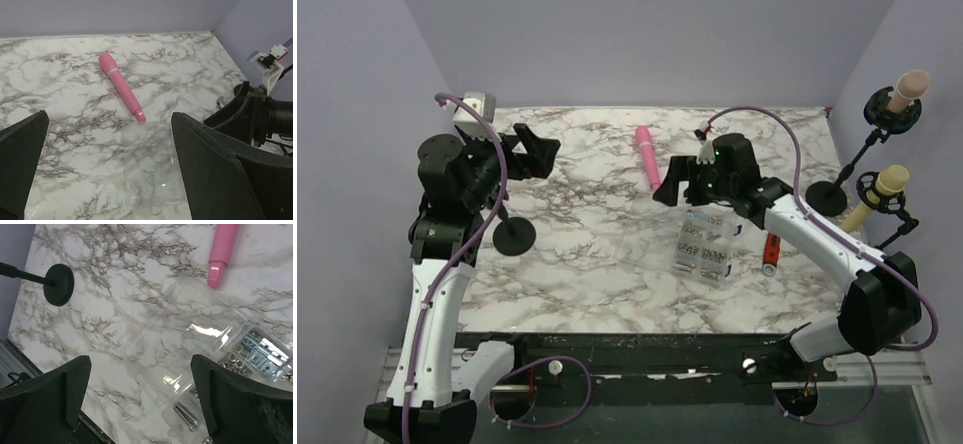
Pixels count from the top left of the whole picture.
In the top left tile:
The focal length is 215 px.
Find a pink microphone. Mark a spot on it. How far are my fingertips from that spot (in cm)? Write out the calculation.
Where the fingertips would meet: at (110, 118), depth ≈ 14.9 cm
Pink microphone: at (122, 86), depth ≈ 60.8 cm
Ahead = object depth - fingertip depth = 60.8 - 14.9 = 45.9 cm
Right of the fingertips ≈ 1.2 cm
Down from the fingertips ≈ -3.2 cm
Distance = √(ahead² + right² + down²) = √(45.9² + 1.2² + (-3.2)²) = 46.0 cm
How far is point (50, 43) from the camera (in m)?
0.661
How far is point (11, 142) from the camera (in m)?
0.100
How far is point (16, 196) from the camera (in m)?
0.104
